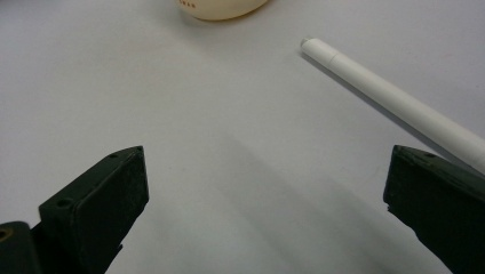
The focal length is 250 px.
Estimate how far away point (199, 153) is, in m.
0.152
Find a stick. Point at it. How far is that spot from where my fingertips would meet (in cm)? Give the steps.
Where the fingertips would meet: pixel (261, 151), depth ≈ 11.2 cm
Stick: pixel (388, 97), depth ≈ 14.3 cm
Ahead = object depth - fingertip depth = 14.3 - 11.2 = 3.1 cm
Right of the fingertips ≈ 7.6 cm
Down from the fingertips ≈ -2.9 cm
Straight-line distance = √(ahead² + right² + down²) = √(3.1² + 7.6² + (-2.9)²) = 8.7 cm
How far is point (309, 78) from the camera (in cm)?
16.6
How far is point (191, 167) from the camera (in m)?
0.149
